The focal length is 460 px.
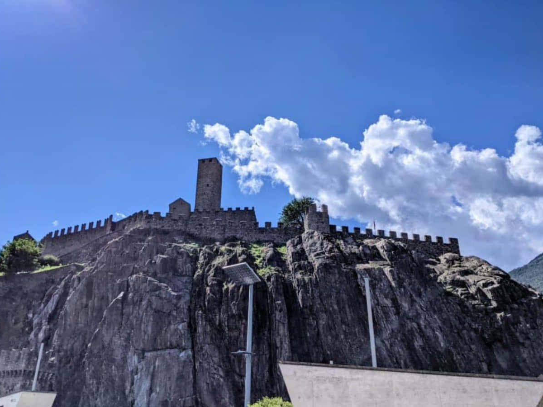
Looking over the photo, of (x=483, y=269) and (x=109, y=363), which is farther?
(x=483, y=269)

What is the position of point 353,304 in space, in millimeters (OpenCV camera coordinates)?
(7811, 9590, 43844)

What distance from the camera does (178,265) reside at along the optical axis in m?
47.9

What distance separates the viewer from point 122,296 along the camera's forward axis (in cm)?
4495

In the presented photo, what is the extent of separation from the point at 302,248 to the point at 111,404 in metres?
23.8

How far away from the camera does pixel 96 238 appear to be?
2420 inches

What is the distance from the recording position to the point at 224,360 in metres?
40.5

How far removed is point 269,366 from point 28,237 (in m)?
53.1

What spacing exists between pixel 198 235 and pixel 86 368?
1898cm

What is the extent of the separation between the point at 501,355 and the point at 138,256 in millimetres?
36901

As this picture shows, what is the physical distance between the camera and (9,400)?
3105 centimetres

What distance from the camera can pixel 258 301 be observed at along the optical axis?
43.6 m

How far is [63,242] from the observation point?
64.8 metres

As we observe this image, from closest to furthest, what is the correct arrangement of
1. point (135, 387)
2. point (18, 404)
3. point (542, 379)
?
point (542, 379) < point (18, 404) < point (135, 387)

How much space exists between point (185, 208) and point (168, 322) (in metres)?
20.2

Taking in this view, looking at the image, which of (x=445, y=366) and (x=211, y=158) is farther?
(x=211, y=158)

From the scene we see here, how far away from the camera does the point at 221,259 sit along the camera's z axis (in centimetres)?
4853

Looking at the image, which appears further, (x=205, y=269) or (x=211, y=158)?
(x=211, y=158)

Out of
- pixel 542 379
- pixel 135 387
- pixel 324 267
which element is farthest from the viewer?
pixel 324 267

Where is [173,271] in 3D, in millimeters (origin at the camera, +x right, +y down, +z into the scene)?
(-10096, 7027, 47257)

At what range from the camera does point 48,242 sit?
66306mm

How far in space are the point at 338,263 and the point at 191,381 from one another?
18.1 meters

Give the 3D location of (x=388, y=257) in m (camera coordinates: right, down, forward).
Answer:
(12.45, 5.70, 48.90)
